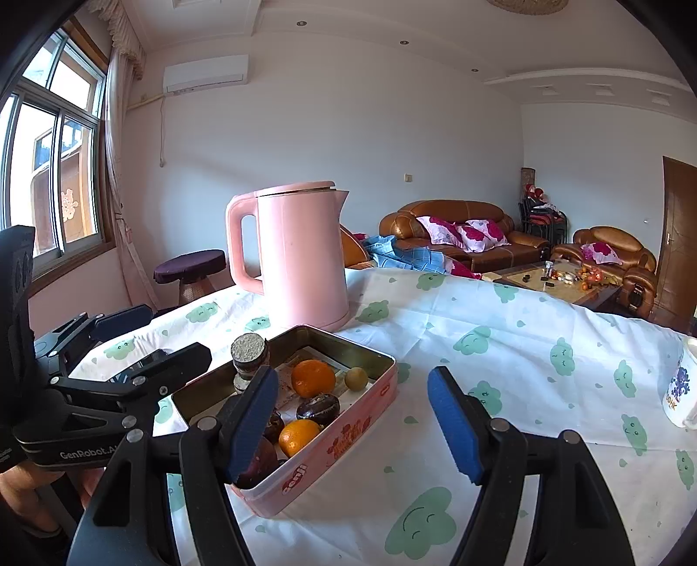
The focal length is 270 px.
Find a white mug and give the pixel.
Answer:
[682,392]

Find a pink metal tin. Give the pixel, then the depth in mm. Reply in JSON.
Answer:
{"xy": [349, 436], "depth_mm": 215}

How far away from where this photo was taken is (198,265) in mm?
1703

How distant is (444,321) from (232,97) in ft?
8.705

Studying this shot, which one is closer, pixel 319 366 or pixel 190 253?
pixel 319 366

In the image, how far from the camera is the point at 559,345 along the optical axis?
30.8 cm

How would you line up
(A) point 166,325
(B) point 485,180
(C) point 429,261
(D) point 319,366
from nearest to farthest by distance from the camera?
1. (D) point 319,366
2. (A) point 166,325
3. (C) point 429,261
4. (B) point 485,180

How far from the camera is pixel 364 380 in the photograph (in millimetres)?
285

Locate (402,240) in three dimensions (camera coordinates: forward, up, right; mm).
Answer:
(2440, 553, 472)

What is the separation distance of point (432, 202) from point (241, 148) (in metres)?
2.079

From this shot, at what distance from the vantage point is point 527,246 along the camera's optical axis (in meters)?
2.756

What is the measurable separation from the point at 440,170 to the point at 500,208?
1.082 m

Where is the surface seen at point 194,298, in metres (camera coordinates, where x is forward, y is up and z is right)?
(1.760, 0.014, -1.180)

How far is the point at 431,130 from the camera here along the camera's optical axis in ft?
8.761

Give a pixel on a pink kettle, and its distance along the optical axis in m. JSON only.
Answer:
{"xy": [301, 257], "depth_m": 0.371}

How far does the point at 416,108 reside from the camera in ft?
8.196

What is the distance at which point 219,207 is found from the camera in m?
2.114

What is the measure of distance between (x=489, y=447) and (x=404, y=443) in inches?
7.14

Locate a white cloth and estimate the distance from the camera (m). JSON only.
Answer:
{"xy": [501, 348], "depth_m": 0.334}

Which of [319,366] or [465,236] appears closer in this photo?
[319,366]

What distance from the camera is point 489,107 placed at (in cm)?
286.3
